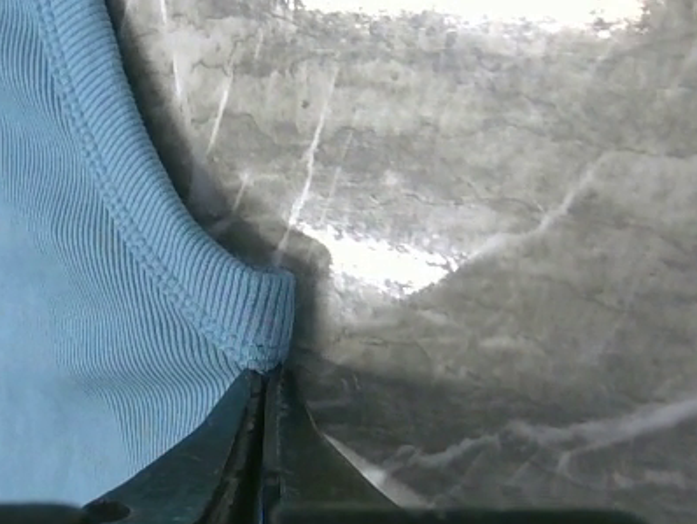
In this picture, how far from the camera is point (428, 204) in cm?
12.0 cm
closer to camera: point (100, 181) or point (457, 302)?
point (457, 302)
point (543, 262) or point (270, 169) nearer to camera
point (543, 262)
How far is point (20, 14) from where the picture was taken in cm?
16.3 cm
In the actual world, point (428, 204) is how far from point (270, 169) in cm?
3.4 cm
